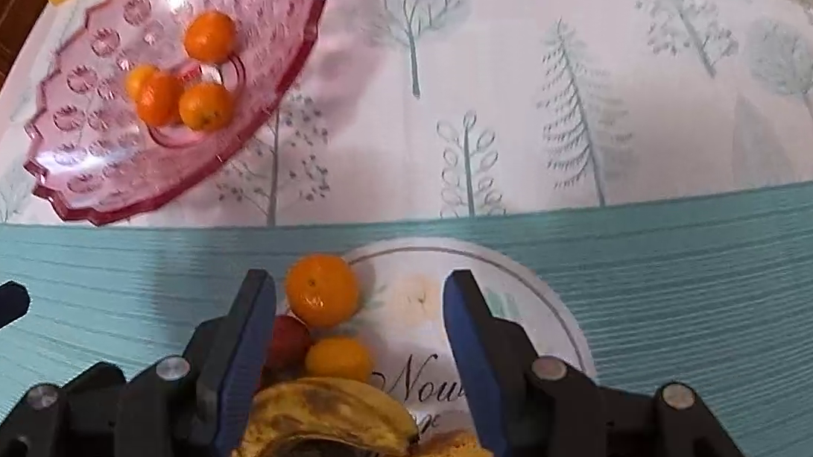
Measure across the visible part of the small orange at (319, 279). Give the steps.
Real size ≈ 4.0 cm
Endpoints: (314, 254), (330, 326)
Size in pixels = √((330 - 314)² + (326 - 254)²) = 74 px
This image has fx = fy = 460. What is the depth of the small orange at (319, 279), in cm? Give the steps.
Depth = focal length · real size / size in pixels = 460 · 4.0 / 74 = 24.9 cm
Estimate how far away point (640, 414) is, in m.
0.06
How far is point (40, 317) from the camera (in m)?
0.31
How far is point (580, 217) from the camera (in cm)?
24.3
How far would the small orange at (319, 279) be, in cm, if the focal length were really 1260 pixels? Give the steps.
Depth = focal length · real size / size in pixels = 1260 · 4.0 / 74 = 68.1 cm
